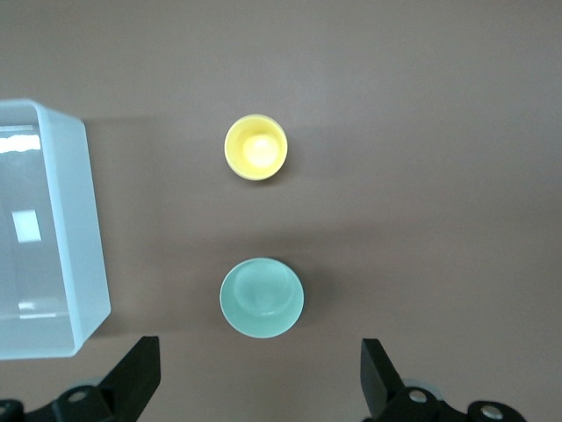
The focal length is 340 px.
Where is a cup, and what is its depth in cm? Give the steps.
Position in the image: (255, 147)
Endpoints: (255, 114), (255, 180)
Apparent size = 180 - 114 = 66 px
Real size: about 8.6 cm
Distance = focal length * real size / apparent size = 340 * 8.6 / 66 = 44.3 cm
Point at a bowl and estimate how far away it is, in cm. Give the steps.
Position in the image: (262, 297)
Endpoints: (219, 298), (304, 298)
Apparent size = 304 - 219 = 85 px
Real size: about 12.4 cm
Distance = focal length * real size / apparent size = 340 * 12.4 / 85 = 49.6 cm
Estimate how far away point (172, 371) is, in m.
0.555
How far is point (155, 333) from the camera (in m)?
0.544
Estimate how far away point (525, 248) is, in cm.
51.1
